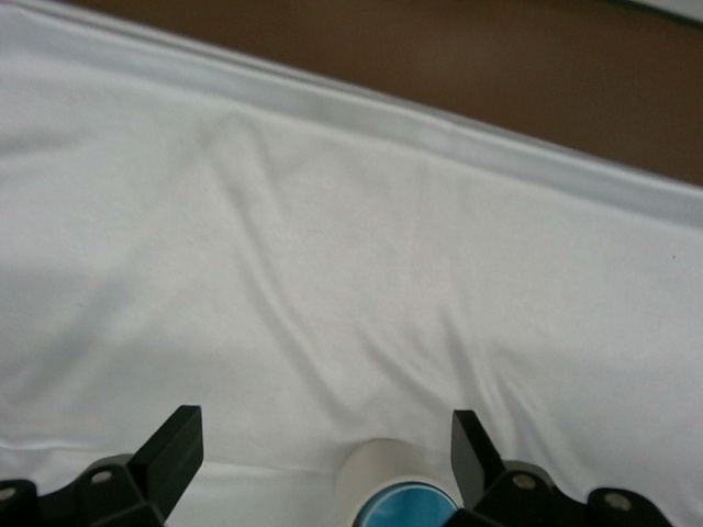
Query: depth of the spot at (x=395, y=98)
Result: About 39.8 cm from the camera.
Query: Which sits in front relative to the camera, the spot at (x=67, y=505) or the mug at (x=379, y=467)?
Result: The spot at (x=67, y=505) sits closer.
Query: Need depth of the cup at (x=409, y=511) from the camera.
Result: Maybe 29.7 cm.
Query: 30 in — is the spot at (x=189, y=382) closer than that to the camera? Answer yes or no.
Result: yes
